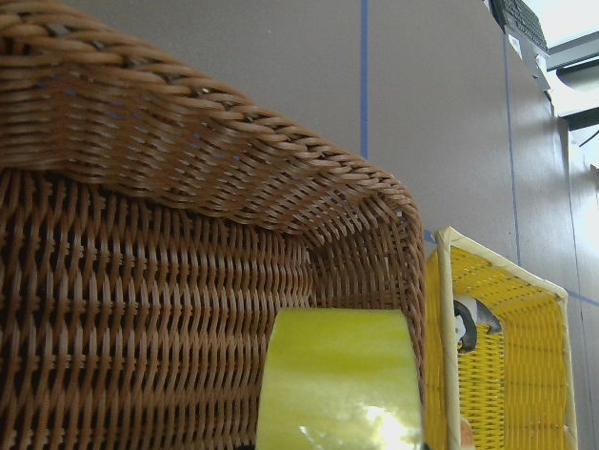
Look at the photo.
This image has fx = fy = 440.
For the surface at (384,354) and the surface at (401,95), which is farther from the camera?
surface at (401,95)

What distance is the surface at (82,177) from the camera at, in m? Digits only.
0.177

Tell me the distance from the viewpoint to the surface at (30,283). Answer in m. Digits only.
0.162

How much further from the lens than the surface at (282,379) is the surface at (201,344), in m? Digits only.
0.064

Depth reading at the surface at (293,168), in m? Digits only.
0.206

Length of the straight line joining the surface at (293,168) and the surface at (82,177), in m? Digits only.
0.090

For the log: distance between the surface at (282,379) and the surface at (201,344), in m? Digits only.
0.077

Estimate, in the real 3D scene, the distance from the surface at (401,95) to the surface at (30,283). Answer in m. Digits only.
0.359

